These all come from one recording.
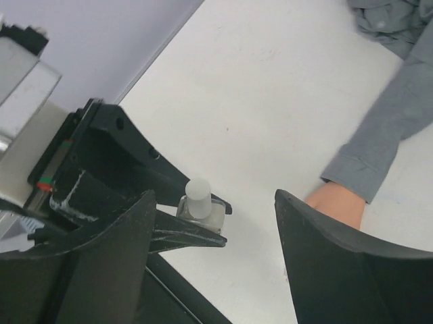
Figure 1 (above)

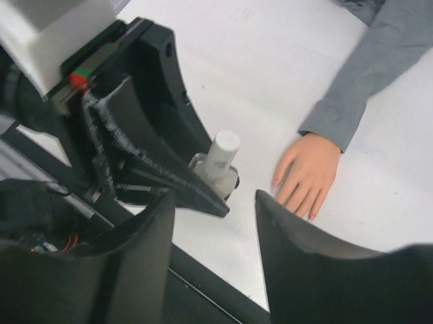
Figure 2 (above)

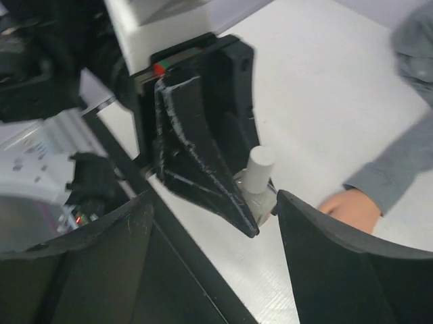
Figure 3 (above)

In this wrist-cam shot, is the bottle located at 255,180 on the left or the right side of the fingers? right
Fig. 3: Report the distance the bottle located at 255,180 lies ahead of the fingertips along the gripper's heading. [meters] 0.014
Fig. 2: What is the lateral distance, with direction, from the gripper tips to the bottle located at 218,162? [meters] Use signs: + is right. 0.002
